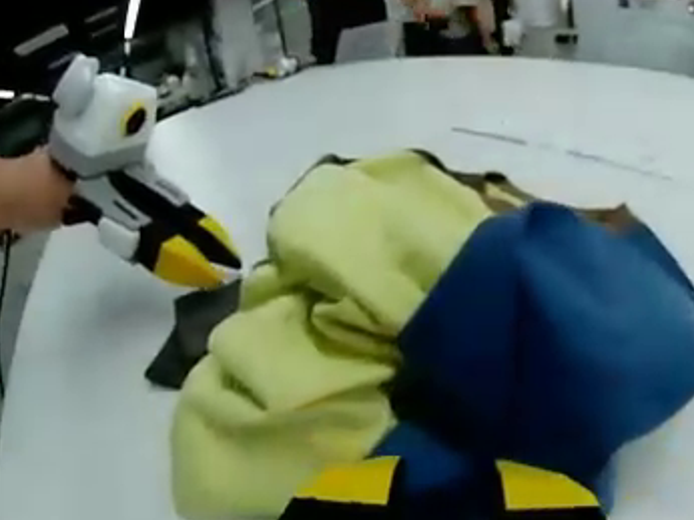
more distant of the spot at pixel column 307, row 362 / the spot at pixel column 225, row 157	the spot at pixel column 225, row 157
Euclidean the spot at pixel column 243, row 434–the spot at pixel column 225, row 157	58.9 centimeters
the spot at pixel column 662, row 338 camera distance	9.8 centimeters
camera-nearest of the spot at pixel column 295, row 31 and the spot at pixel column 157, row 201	the spot at pixel column 157, row 201
